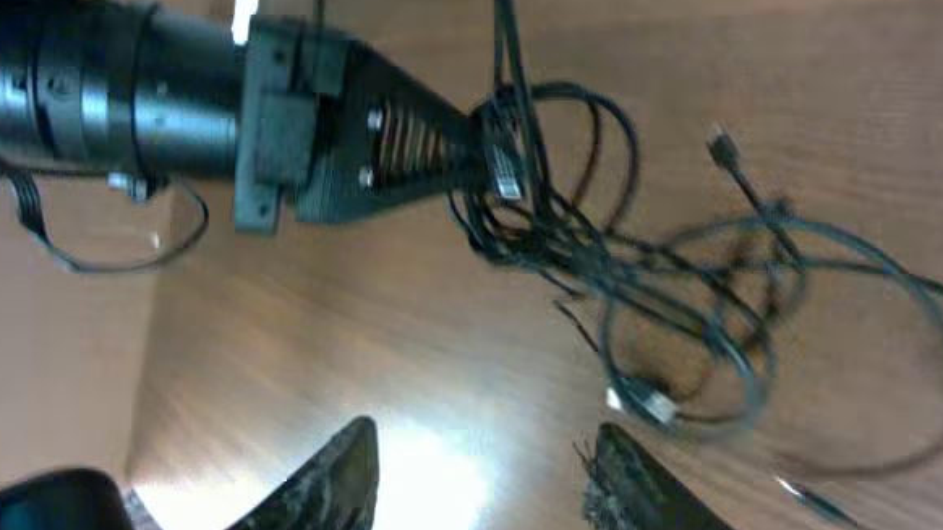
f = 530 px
How far forward, along the gripper's axis, is the silver-tipped plug seen at x=648, y=401 from the tips of the jaws?
(a) 18.2 cm (b) 29.9 cm
Answer: (a) 18.2 cm
In this wrist-cam shot, is the silver-tipped plug seen at x=648, y=401 on the left or the right side of the fingers?
(a) left (b) right
Answer: (b) right
